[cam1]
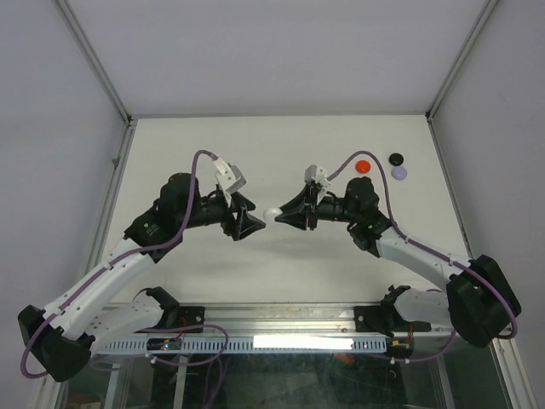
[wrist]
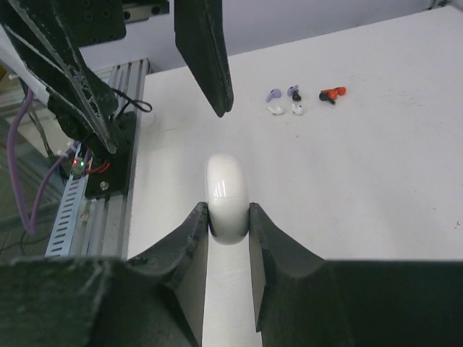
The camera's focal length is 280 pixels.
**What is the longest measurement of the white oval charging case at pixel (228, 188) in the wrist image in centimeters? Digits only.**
4.5

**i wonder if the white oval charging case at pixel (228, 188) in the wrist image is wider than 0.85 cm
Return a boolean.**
true

